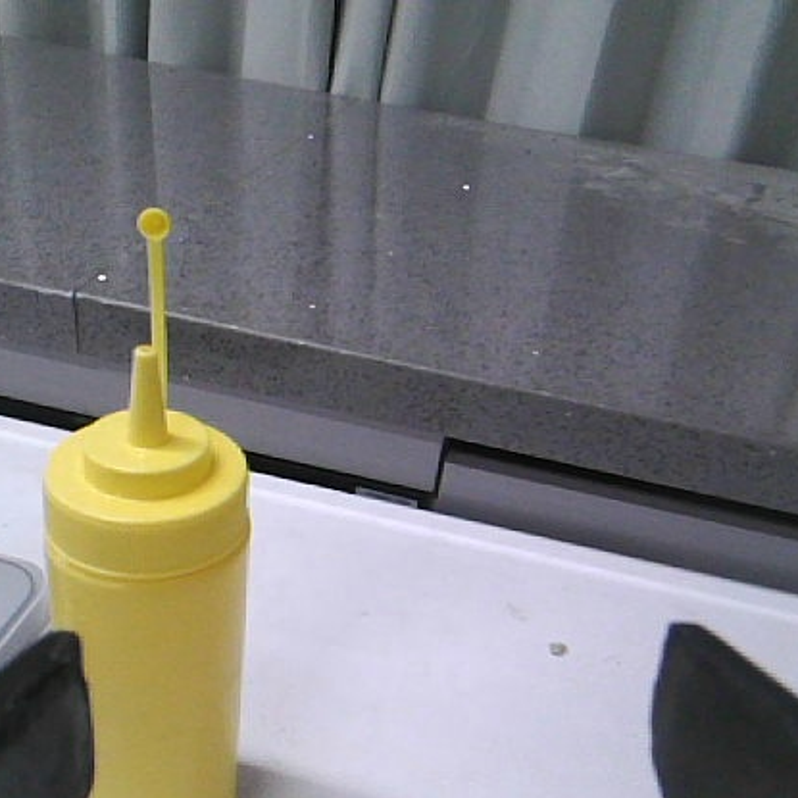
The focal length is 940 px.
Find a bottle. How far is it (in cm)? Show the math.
Position in the image: (149, 485)
Endpoints: (46, 548), (248, 540)
Apparent span = sqrt((248 - 46)^2 + (548 - 540)^2) = 202 px
Actual span ≈ 5.9 cm
Distance = focal length * actual span / apparent span = 940 * 5.9 / 202 = 27.5 cm
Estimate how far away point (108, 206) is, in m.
0.672
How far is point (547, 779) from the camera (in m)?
0.407
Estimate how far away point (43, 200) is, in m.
0.665
